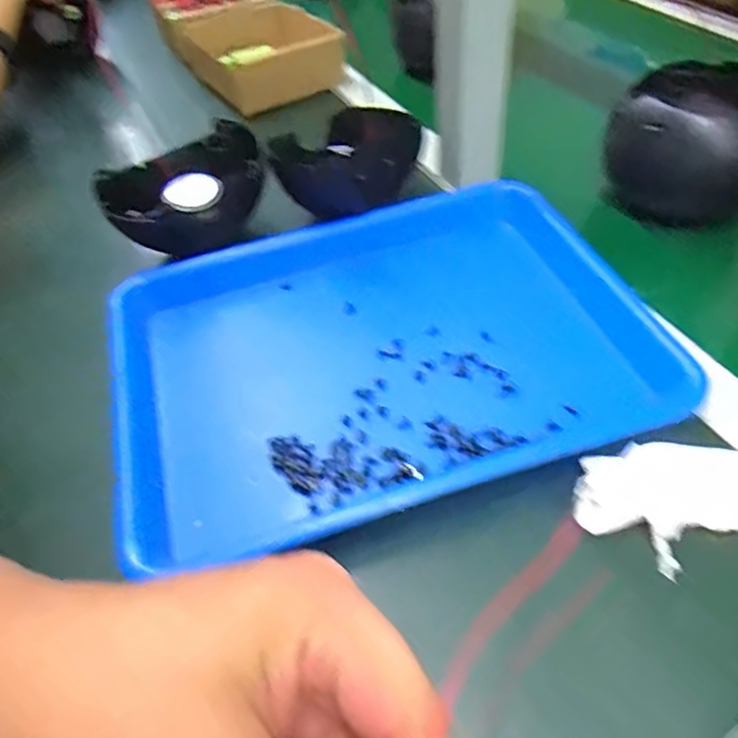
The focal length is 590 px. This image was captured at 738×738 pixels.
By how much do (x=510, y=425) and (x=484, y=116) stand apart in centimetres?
25.6

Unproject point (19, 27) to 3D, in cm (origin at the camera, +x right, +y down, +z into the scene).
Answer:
(-34.3, -33.5, 58.5)

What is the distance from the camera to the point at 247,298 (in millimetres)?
442

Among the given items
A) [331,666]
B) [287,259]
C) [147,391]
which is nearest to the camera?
[331,666]

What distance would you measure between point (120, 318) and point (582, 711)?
14.67 inches

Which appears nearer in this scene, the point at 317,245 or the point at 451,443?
the point at 451,443

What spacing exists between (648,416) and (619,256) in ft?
0.67

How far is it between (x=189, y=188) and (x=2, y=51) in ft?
0.97

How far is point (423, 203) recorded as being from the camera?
470mm

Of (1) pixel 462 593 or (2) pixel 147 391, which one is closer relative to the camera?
(1) pixel 462 593

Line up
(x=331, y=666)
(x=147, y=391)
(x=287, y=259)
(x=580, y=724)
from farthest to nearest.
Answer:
(x=287, y=259) > (x=147, y=391) > (x=580, y=724) > (x=331, y=666)

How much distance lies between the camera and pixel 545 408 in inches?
13.95

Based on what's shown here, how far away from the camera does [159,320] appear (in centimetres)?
43.0

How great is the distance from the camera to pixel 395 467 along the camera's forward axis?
33.8cm

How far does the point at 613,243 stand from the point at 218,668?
45.3 cm

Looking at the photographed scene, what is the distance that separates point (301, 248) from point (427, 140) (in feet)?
0.46

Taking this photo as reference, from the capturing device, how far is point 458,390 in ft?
1.22

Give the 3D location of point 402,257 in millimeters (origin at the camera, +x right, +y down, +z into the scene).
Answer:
(25, -84, 447)

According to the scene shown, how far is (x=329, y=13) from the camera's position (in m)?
0.92

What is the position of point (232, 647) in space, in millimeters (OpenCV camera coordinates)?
(-34, 68, 145)

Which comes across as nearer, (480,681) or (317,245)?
(480,681)

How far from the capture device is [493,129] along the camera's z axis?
1.553 ft

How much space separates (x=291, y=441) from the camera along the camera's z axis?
0.35 metres
